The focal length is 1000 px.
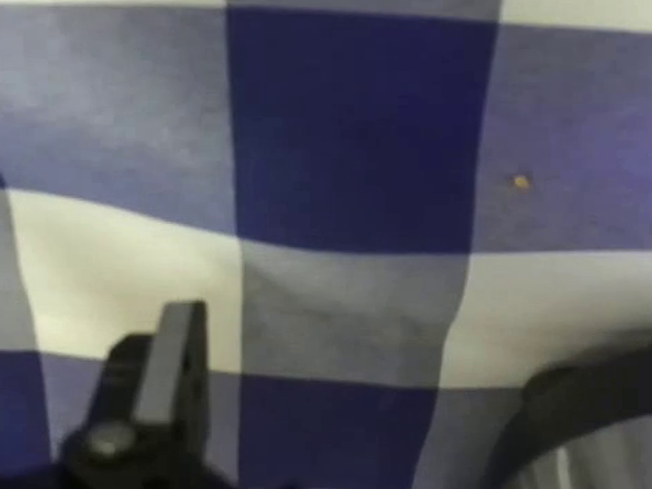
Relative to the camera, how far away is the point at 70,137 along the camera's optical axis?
15.1cm

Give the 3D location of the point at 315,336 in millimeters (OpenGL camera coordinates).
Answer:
(-2, -17, -186)

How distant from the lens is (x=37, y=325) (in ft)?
0.608

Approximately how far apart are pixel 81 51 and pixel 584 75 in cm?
7.2

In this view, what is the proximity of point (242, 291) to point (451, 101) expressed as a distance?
0.053m

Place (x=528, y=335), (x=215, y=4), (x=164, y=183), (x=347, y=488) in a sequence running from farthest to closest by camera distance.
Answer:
(x=347, y=488) → (x=528, y=335) → (x=164, y=183) → (x=215, y=4)

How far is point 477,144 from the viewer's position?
155 mm

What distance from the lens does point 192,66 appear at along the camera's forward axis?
14.2cm

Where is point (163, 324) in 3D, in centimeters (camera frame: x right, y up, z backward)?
(-2.4, -1.2, -14.6)

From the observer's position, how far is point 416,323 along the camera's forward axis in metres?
0.183

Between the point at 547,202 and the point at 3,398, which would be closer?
the point at 547,202

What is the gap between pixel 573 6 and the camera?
13.9cm

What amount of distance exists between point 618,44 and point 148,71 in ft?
0.220

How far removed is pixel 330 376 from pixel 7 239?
0.216ft

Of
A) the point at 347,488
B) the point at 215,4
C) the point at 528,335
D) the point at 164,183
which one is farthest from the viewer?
the point at 347,488

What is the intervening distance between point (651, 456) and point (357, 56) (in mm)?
81

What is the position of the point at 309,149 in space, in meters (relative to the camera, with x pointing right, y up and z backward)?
(-0.003, 0.015, -0.154)

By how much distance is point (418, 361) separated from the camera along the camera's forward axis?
191 millimetres

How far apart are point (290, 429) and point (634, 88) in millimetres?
99

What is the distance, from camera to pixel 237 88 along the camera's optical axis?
14.6 cm

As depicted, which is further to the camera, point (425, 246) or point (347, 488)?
point (347, 488)

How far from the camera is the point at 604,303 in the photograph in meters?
0.180

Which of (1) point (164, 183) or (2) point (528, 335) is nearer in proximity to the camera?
(1) point (164, 183)
